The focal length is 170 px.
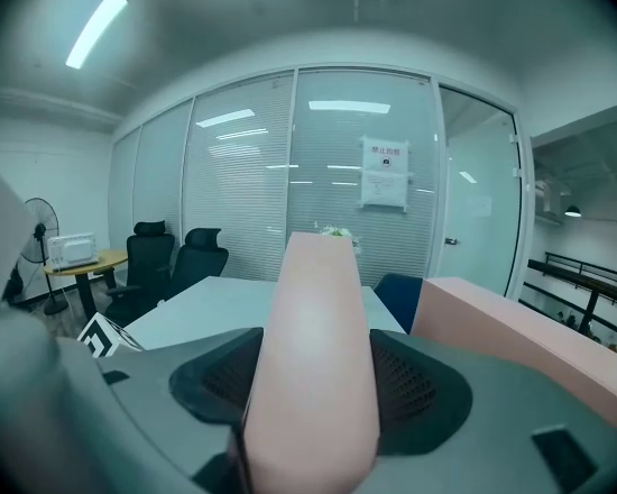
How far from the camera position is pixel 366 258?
1.18m

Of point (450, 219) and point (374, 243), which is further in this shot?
point (450, 219)

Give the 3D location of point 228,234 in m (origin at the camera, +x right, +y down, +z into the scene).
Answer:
(-0.679, -0.109, 1.363)

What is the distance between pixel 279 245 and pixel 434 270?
1186mm

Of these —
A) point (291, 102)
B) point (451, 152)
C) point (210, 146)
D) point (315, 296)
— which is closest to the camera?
point (315, 296)

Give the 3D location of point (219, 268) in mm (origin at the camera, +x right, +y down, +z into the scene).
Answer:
(-601, 147, 1069)

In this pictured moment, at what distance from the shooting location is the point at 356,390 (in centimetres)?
6.6

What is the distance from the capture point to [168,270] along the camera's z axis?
1.17 metres

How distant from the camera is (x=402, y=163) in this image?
101.1 cm

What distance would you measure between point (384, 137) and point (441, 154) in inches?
17.28

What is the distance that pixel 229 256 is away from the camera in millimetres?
1388

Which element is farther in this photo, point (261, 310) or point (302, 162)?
point (302, 162)

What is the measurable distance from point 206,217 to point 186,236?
0.875ft

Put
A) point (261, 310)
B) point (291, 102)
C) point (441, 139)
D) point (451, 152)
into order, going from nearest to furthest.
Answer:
1. point (261, 310)
2. point (441, 139)
3. point (291, 102)
4. point (451, 152)

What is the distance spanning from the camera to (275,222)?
49.84 inches

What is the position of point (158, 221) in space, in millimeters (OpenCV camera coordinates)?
(-1679, -283, 1542)

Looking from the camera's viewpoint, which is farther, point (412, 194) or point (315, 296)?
point (412, 194)

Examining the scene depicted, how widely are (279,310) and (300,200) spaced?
3.836 ft

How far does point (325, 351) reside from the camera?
82mm

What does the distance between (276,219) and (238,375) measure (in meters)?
1.24

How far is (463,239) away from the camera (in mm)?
1504

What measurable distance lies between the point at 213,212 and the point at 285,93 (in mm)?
1164

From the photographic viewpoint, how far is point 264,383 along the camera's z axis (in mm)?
69
